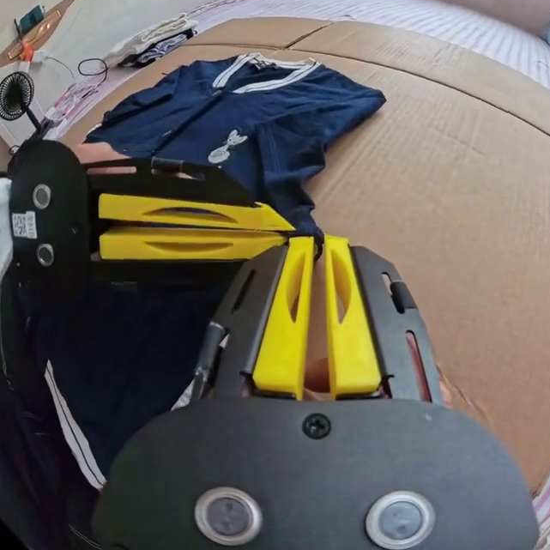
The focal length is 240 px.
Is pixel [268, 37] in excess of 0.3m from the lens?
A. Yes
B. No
A
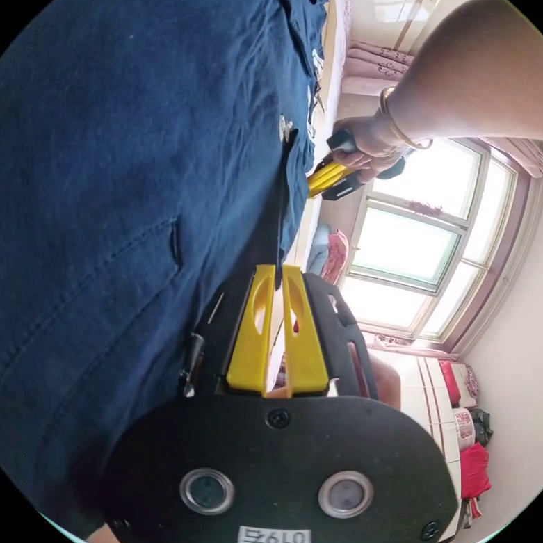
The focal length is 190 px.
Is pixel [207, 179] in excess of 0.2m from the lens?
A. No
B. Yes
A
